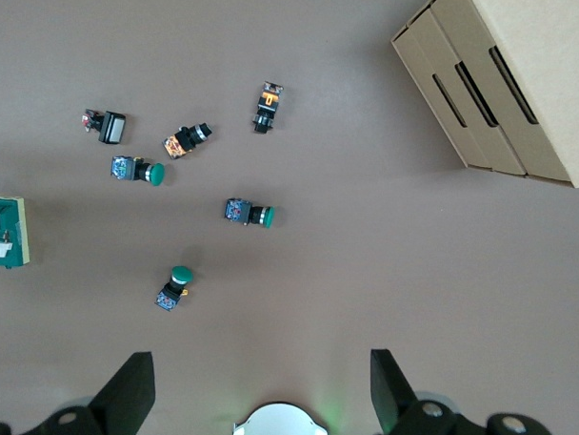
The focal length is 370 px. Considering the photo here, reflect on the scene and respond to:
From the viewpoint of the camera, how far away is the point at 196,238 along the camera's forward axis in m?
0.654

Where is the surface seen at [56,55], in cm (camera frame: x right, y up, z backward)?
(-37.7, 26.1, -59.1)

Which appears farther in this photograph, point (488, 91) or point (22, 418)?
point (22, 418)

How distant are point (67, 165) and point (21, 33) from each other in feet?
0.700

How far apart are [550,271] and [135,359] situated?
0.740m

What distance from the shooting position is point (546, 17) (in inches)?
13.32

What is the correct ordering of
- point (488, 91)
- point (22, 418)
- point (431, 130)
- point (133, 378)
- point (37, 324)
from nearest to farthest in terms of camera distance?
point (133, 378), point (488, 91), point (431, 130), point (37, 324), point (22, 418)

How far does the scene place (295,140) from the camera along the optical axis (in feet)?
2.017

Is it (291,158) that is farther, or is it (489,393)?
(489,393)

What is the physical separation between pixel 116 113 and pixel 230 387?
544mm

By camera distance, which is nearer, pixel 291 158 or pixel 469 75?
pixel 469 75

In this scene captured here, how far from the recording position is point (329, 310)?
0.680 metres

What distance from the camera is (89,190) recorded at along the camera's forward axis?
63.8 centimetres

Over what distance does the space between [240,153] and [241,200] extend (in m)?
0.080

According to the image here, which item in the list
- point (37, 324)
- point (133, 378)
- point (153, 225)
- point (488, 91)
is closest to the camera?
point (133, 378)

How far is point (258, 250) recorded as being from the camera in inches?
25.87

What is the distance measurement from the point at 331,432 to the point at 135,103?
2.369 ft

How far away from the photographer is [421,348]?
694 millimetres

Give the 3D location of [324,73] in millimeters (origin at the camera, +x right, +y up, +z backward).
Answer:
(56, 229, -592)

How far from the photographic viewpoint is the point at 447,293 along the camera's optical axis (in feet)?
2.194

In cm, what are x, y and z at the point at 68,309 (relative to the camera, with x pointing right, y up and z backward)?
(-42.1, -17.5, -68.9)

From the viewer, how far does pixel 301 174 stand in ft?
2.056

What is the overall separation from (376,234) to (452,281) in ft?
0.550
